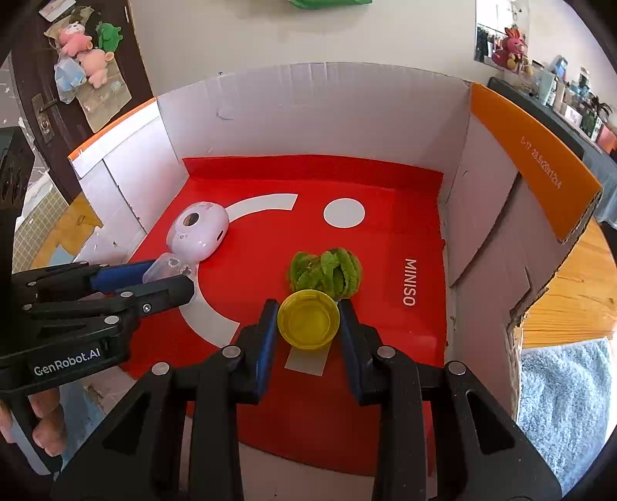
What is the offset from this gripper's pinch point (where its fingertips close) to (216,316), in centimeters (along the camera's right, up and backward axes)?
(-5.7, -0.7, -0.8)

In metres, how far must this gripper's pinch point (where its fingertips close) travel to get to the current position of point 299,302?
0.02

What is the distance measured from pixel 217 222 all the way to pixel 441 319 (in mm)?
164

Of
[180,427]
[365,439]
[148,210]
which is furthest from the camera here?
[148,210]

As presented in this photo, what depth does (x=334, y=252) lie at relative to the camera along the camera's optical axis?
128 mm

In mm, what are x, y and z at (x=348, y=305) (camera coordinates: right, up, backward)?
(20, -29, -111)

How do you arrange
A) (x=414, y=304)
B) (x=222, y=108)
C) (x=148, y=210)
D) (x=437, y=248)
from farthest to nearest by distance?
(x=148, y=210)
(x=222, y=108)
(x=437, y=248)
(x=414, y=304)

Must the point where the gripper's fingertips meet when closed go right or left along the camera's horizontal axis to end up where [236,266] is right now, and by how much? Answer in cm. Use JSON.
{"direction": "left", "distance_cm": 5.0}

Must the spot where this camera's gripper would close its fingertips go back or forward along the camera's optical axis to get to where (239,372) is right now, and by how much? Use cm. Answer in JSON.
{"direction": "back", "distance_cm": 5.9}

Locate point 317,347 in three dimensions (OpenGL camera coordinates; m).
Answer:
(0.005, -0.048, -0.107)

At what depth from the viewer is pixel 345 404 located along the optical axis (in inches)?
3.77

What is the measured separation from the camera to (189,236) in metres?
0.15

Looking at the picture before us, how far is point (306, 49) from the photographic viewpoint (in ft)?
2.60

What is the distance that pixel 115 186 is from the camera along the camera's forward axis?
6.15 inches

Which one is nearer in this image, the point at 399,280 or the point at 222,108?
the point at 399,280

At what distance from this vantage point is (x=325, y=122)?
16.6cm

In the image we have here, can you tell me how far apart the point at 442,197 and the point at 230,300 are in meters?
0.18

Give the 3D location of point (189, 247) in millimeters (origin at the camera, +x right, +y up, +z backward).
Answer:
(-81, -1, -151)

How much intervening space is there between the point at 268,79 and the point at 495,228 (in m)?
0.18

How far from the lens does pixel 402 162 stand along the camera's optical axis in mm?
169

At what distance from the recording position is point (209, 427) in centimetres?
4.5

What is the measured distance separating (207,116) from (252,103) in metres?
0.05

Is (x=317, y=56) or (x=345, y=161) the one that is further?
(x=317, y=56)

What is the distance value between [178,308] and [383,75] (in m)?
0.21

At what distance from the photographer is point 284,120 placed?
0.569 ft

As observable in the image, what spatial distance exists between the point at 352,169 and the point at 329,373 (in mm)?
153

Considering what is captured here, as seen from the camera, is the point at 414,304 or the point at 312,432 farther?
the point at 414,304
